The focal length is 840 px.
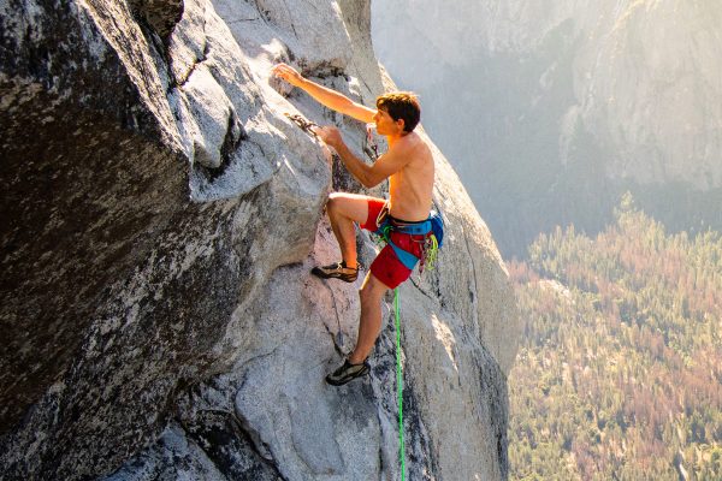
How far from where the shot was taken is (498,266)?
55.9ft

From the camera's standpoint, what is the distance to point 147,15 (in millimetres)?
7020

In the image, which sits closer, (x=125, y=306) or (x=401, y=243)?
(x=125, y=306)

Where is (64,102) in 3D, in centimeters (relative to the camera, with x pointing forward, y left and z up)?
(509, 179, 83)

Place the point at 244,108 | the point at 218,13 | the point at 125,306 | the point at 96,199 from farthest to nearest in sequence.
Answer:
the point at 218,13 > the point at 244,108 > the point at 125,306 > the point at 96,199

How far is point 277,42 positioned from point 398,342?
4170 millimetres

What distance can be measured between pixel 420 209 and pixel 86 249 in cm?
406

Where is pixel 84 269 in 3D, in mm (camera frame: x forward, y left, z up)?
(6148, 2010, -215)

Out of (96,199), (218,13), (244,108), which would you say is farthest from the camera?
(218,13)

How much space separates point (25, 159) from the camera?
5.12 metres

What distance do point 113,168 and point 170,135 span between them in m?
0.54

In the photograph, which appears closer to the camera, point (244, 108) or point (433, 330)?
point (244, 108)

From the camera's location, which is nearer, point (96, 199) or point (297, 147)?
point (96, 199)

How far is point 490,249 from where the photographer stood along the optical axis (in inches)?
661

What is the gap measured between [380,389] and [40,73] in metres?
6.01

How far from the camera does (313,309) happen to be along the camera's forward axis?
9.42 m

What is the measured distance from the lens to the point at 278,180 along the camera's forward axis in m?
8.38

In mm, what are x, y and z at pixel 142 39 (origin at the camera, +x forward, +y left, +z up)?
(6398, 1654, 1527)

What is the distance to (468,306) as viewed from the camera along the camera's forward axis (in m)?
14.7

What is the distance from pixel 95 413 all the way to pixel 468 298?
341 inches

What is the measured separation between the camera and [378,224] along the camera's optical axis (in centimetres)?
920

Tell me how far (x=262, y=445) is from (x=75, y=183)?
149 inches

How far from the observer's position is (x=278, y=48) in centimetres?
1085
